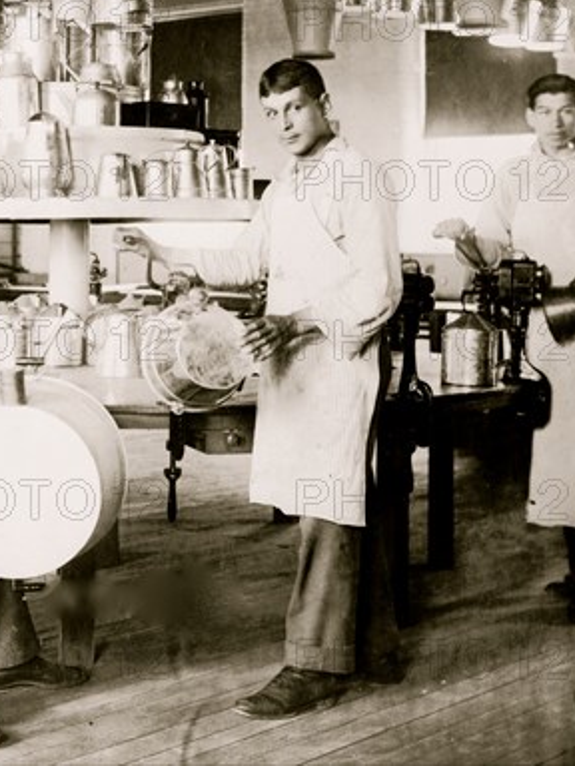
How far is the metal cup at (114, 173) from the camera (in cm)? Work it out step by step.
Edges: (116, 153), (116, 198)
Actual size ≈ 14.4 cm
Size in the image = 198 - 153 = 45 px
Focal length ≈ 1350 px
Depth = focal length × actual size / size in the image = 1350 × 14.4 / 45 = 432.0 cm
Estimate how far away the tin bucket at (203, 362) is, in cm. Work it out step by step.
Edges: (140, 364), (253, 364)
Actual size ≈ 29.3 cm
Size in the image = 253 - 140 = 113 px
Depth = focal length × actual size / size in the image = 1350 × 29.3 / 113 = 350.0 cm
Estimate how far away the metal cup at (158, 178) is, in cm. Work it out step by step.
Edges: (156, 158), (156, 199)
Actual size ≈ 13.2 cm
Size in the image = 199 - 158 = 41 px
Depth = focal length × actual size / size in the image = 1350 × 13.2 / 41 = 434.6 cm
